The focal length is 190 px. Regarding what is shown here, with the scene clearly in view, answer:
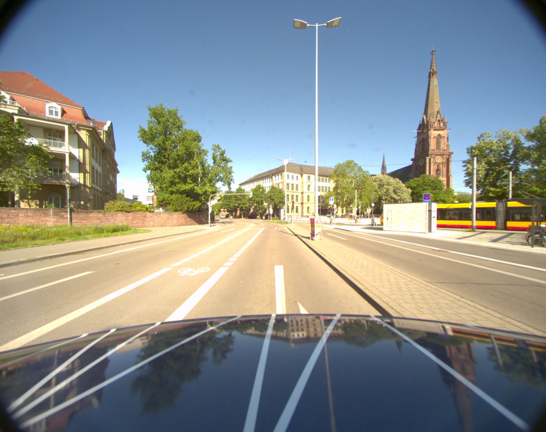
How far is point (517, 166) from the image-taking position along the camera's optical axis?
4066cm

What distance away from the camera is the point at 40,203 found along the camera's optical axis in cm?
2717

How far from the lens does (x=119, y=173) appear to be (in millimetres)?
61454

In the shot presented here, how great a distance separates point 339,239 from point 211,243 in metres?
8.85

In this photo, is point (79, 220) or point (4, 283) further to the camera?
point (79, 220)

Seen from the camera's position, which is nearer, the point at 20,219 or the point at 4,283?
the point at 4,283

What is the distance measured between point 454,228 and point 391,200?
151 ft

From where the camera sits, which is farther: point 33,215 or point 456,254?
point 33,215

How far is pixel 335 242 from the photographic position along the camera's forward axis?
11.7m

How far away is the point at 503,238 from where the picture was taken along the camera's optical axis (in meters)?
14.1

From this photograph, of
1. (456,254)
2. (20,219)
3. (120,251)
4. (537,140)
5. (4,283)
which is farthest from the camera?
(537,140)

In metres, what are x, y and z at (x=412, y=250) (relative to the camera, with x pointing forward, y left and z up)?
(9.53, -6.88, -1.62)

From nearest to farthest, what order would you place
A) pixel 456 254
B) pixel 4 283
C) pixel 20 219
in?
pixel 4 283
pixel 456 254
pixel 20 219

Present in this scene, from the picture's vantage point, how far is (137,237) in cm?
1550

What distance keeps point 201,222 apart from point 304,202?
168ft

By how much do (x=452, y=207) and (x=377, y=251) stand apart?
78.2 ft

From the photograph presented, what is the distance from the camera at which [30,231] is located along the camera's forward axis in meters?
11.6

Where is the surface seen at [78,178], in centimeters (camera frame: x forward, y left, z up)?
(2941, 2993, 599)

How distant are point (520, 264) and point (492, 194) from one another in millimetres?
47537

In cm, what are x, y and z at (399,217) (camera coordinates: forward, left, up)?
(1881, -1233, 3)

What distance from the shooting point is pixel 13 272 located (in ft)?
21.5

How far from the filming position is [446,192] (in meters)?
78.7

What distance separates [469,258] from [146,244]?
17349 millimetres
